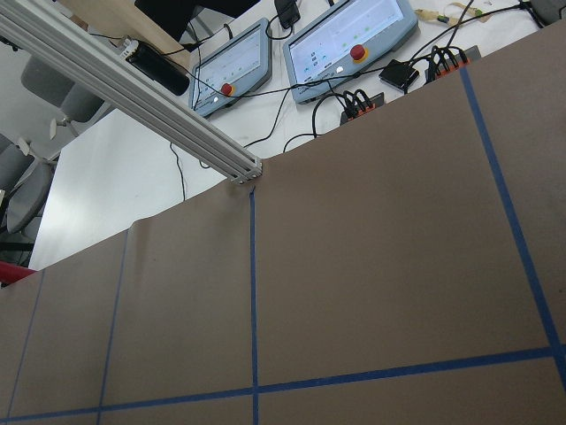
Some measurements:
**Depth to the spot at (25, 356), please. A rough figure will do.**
Approx. 1.07 meters.

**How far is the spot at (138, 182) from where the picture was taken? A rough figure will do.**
Approx. 1.26 meters.

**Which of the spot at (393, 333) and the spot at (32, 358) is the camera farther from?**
The spot at (32, 358).

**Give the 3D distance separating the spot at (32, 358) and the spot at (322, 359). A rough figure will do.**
Approx. 0.87 meters.

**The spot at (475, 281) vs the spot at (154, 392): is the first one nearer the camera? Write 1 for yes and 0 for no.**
1

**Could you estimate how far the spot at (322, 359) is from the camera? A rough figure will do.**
Approx. 0.56 meters.

